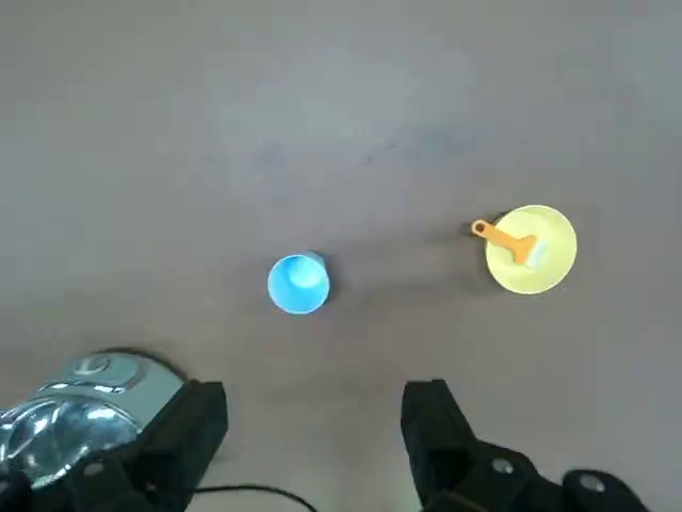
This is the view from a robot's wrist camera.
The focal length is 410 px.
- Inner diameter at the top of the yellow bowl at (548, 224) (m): 0.106
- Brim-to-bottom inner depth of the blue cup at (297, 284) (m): 0.074
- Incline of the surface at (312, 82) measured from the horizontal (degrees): 0
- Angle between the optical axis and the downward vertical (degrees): 11
